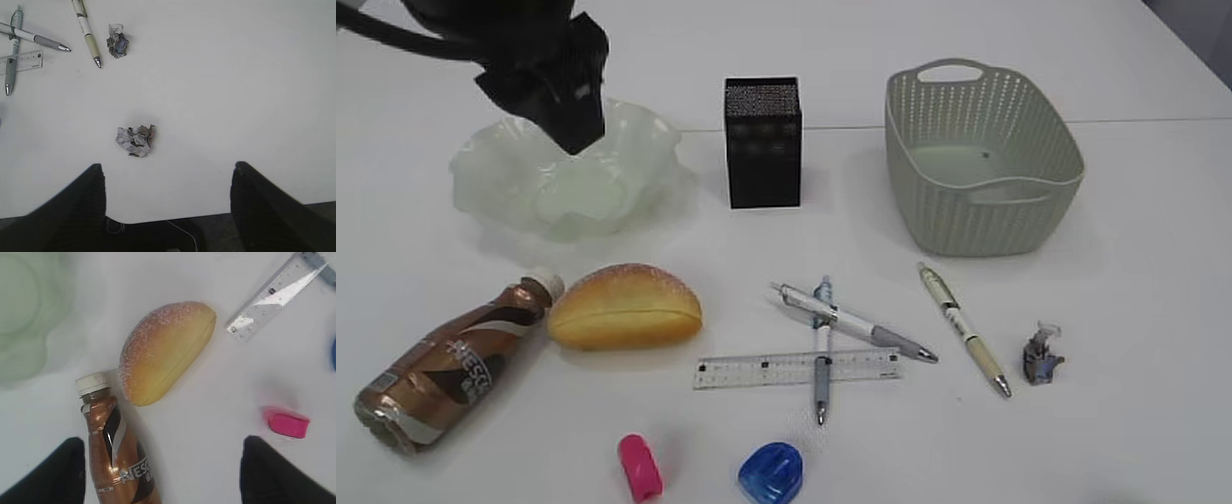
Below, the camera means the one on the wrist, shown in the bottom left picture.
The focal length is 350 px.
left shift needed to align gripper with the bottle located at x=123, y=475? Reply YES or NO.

YES.

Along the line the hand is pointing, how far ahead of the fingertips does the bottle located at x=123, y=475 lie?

6.7 in.

